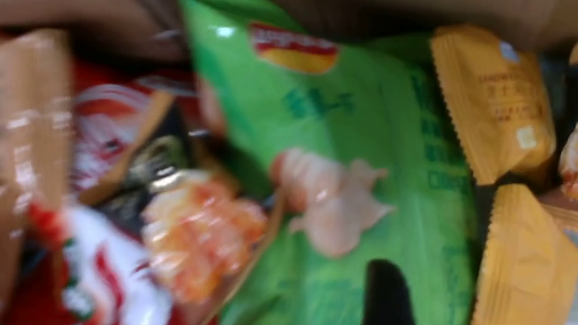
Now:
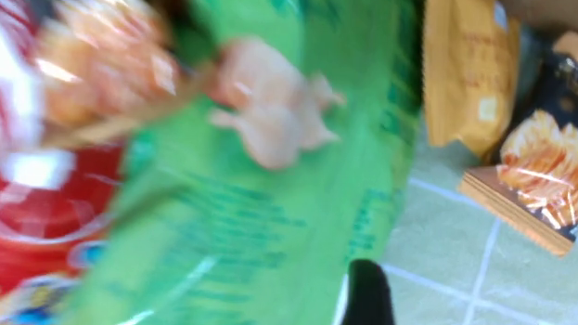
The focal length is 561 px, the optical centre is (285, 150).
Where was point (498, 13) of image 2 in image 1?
[506, 50]
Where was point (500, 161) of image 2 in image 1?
[562, 180]
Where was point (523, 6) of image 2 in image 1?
[532, 35]
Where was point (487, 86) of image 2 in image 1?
[518, 117]
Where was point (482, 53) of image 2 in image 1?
[503, 89]
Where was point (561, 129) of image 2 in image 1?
out of view
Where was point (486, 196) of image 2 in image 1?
[560, 218]
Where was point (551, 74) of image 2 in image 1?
out of view
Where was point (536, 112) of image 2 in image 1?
out of view
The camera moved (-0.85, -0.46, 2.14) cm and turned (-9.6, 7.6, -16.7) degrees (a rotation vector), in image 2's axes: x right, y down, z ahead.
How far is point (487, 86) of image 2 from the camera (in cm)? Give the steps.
Match in image 1: (518, 117)
Lens distortion: small
Corrected for the turn = (518, 117) rotated by (9.6, -7.6, 16.7) degrees = (451, 82)
Shift in x = 451 - 487 = -36 px
Pixels from centre = 451 - 285 = 166 px
Depth = (focal length * move right - pixels from centre * move ahead) / shift = (561 * (-0.85) - 166 * 2.14) / (-36) = (-476.85 - 355.24) / (-36) = -832.09 / (-36) = 23.1 cm
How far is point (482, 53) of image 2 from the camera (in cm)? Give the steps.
Match in image 1: (503, 89)
Lens distortion: small
Corrected for the turn = (503, 89) rotated by (9.6, -7.6, 16.7) degrees = (447, 52)
Shift in x = 447 - 482 = -35 px
Pixels from centre = 447 - 285 = 162 px
Depth = (focal length * move right - pixels from centre * move ahead) / shift = (561 * (-0.85) - 162 * 2.14) / (-35) = (-476.85 - 346.68) / (-35) = -823.53 / (-35) = 23.5 cm
